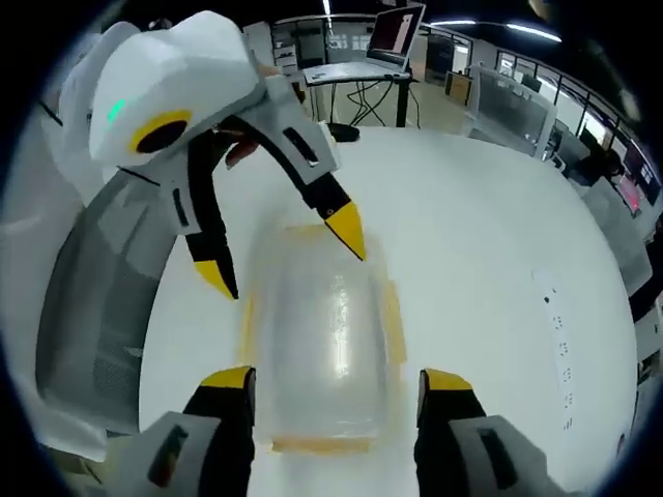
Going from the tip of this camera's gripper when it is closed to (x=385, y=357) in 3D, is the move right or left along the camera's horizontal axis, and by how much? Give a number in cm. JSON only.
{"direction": "right", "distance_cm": 4.0}

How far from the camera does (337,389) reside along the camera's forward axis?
0.182 meters

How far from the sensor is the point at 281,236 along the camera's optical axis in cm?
28.7

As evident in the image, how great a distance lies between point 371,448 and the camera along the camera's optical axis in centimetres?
14.6

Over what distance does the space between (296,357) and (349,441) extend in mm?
100

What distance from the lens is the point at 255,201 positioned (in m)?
0.333

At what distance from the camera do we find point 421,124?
1.952 m

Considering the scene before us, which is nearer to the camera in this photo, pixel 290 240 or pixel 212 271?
pixel 212 271

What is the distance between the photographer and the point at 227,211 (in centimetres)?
32.6

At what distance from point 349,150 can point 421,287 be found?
0.317m

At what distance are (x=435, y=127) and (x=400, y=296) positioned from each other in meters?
2.580

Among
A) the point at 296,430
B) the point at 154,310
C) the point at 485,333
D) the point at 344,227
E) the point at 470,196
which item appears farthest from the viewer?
the point at 470,196

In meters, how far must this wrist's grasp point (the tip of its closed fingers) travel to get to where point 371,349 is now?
0.083

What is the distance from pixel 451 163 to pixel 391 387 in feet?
1.416

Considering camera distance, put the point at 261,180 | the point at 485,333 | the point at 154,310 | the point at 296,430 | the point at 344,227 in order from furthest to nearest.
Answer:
the point at 261,180
the point at 154,310
the point at 485,333
the point at 296,430
the point at 344,227

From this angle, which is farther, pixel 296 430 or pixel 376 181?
pixel 376 181

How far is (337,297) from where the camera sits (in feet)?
0.768

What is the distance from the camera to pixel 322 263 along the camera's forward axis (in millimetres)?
259

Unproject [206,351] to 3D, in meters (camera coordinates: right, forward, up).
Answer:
(-0.143, 0.205, -0.099)

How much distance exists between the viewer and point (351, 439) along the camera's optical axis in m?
0.153

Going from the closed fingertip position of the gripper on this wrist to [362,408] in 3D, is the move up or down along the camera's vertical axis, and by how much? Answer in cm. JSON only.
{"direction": "down", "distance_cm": 7.8}

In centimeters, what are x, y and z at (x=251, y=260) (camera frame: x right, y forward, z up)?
(-10.6, 26.9, 0.6)

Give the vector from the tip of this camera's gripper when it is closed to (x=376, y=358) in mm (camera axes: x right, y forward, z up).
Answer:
(31, 68, -36)

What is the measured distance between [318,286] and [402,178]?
0.243m

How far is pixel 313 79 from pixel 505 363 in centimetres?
65.3

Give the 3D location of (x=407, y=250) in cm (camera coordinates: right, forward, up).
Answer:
(9.4, 26.2, 1.9)
